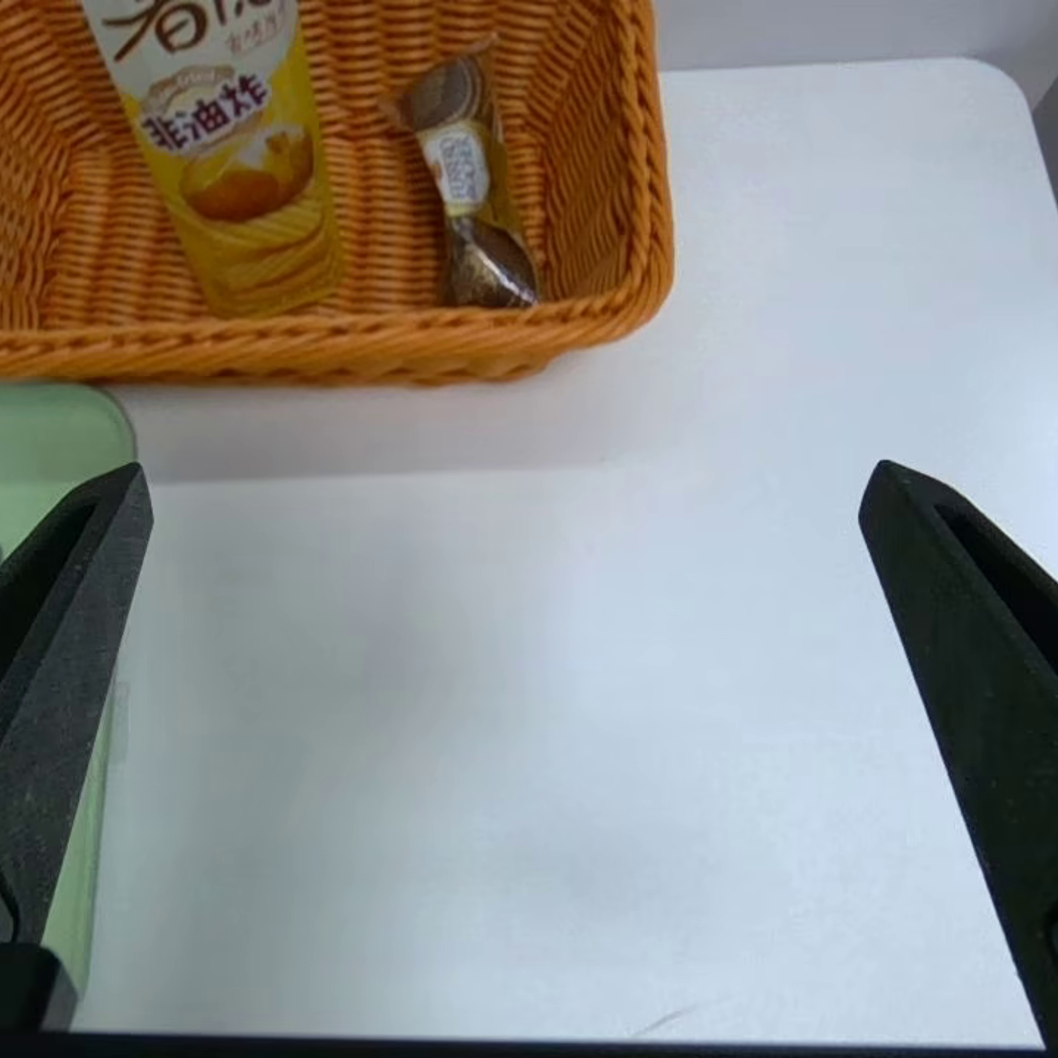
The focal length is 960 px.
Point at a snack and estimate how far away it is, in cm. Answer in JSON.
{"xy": [207, 60], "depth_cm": 27.8}
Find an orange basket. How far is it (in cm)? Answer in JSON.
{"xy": [11, 274], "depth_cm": 40.6}
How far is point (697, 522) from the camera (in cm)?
37.7
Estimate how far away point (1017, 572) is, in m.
0.096
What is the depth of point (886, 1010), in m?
0.313
